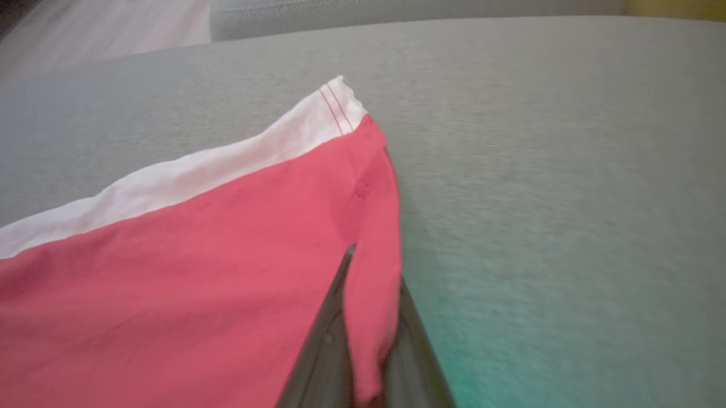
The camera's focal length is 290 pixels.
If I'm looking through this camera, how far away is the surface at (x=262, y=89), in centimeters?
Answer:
21
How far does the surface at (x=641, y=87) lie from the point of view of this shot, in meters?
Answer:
0.17
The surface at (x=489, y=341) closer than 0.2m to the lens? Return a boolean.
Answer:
true
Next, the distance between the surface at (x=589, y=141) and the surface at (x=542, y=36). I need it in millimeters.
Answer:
101
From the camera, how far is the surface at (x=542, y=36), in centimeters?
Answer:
21
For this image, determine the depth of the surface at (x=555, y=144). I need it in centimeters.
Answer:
15
